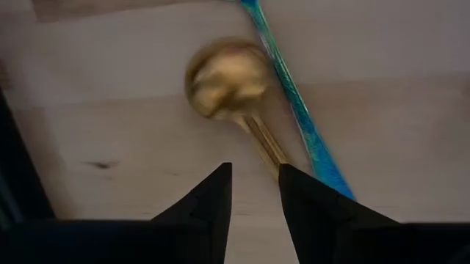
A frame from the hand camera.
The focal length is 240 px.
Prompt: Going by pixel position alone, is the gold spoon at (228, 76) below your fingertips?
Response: No.

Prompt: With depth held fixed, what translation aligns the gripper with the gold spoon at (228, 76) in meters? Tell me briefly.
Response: Roughly 0.014 m to the left and 0.041 m up.

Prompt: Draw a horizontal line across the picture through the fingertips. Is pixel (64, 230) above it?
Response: No.

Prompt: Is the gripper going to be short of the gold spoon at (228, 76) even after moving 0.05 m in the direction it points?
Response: No

